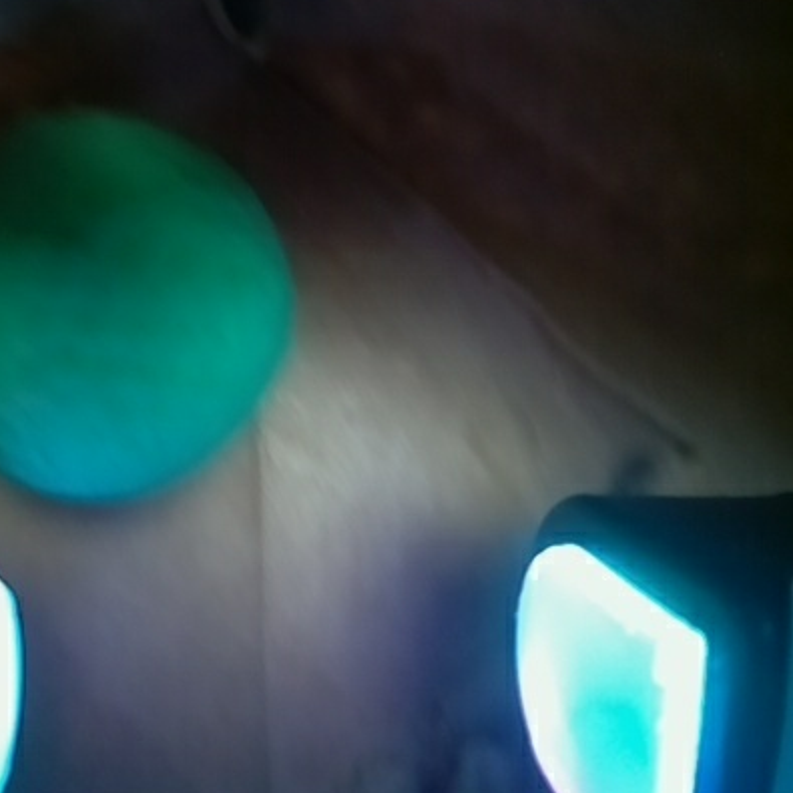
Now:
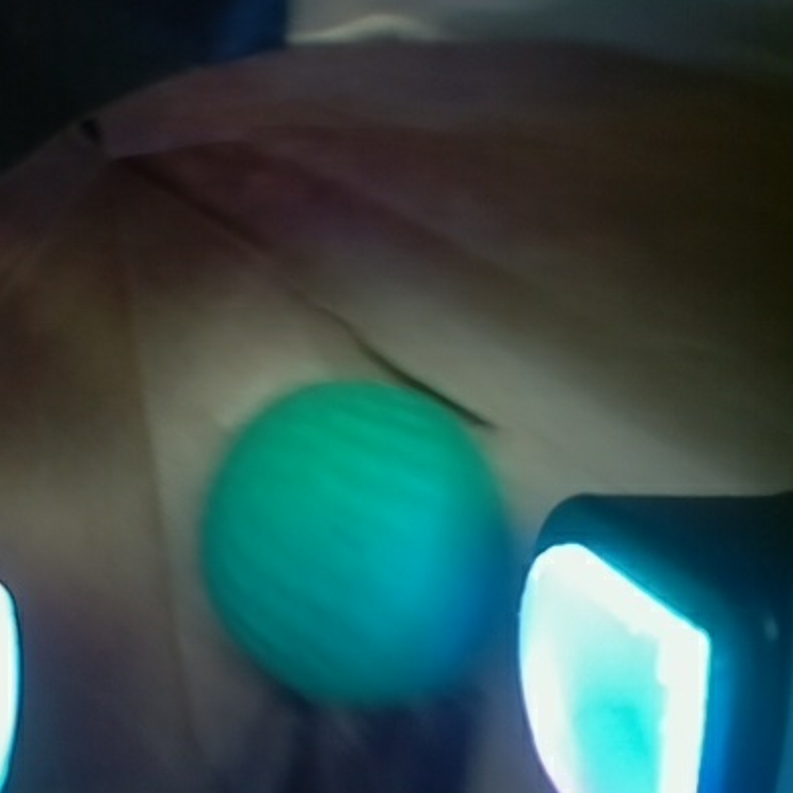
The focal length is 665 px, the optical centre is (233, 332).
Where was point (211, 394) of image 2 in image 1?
[344, 362]
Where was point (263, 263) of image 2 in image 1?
[424, 218]
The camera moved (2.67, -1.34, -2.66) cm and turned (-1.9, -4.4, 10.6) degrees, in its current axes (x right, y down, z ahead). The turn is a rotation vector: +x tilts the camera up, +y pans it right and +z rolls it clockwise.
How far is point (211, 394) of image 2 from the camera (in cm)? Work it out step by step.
Same point in image 1: (344, 362)
Lens distortion: small
Without the rotation = (344, 362) rotated by (1.9, 4.4, -10.6) degrees = (399, 314)
Disparity in x = 399 - 211 = 188 px
Pixels from centre = 399 - 233 = 166 px
Depth = (focal length * move right - pixels from centre * move ahead) / disparity = (665 * 2.67 - 166 * (-2.66)) / 188 = (1775.55 - (-441.56)) / 188 = 2217.11 / 188 = 11.8 cm
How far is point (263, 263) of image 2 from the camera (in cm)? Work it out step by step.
Same point in image 1: (424, 218)
Lens distortion: small
Without the rotation = (424, 218) rotated by (1.9, 4.4, -10.6) degrees = (455, 153)
Disparity in x = 455 - 263 = 192 px
Pixels from centre = 455 - 233 = 222 px
Depth = (focal length * move right - pixels from centre * move ahead) / disparity = (665 * 2.67 - 222 * (-2.66)) / 192 = (1775.55 - (-590.52)) / 192 = 2366.07 / 192 = 12.3 cm
